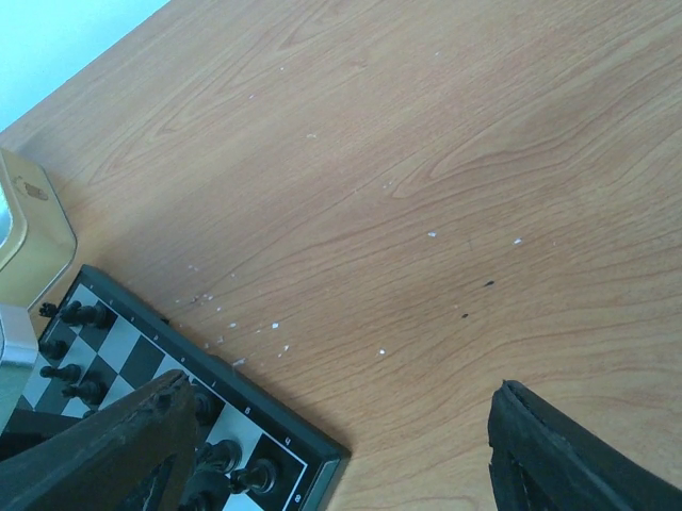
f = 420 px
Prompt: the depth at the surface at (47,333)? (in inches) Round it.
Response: ~14 in.

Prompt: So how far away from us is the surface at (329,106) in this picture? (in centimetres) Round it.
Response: ~32 cm.

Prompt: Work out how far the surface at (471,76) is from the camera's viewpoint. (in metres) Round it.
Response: ~0.28 m.

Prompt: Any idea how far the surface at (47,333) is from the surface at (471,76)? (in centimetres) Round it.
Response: ~39 cm.

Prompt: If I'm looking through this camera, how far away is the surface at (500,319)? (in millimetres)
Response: ~218 mm.

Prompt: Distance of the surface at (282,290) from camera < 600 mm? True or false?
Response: True.

